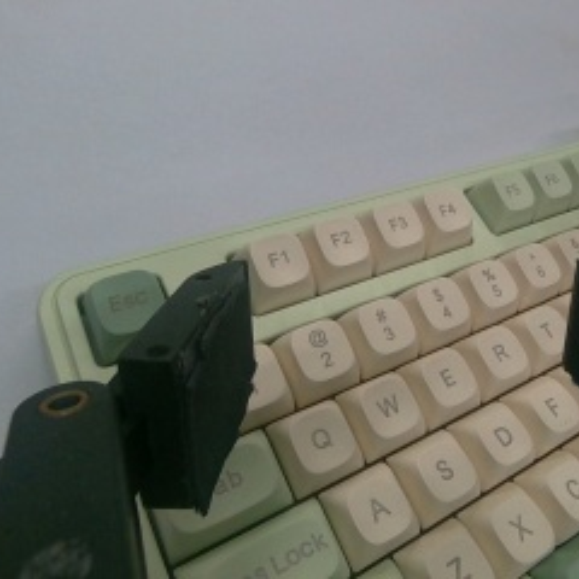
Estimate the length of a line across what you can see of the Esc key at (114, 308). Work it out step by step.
Real size ≈ 2.0 cm
Endpoints: (90, 338), (145, 271)
Size in pixels = √((145 − 90)² + (338 − 271)²) = 87 px
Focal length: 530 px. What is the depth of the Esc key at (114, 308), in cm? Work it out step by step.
Distance from the camera = focal length × real size / size in pixels = 530 × 2.0 / 87 = 12.2 cm
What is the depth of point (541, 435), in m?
0.135
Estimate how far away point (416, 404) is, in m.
0.130
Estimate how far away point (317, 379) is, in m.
0.124
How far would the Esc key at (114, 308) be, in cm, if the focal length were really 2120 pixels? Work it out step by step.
Distance from the camera = focal length × real size / size in pixels = 2120 × 2.0 / 87 = 48.7 cm
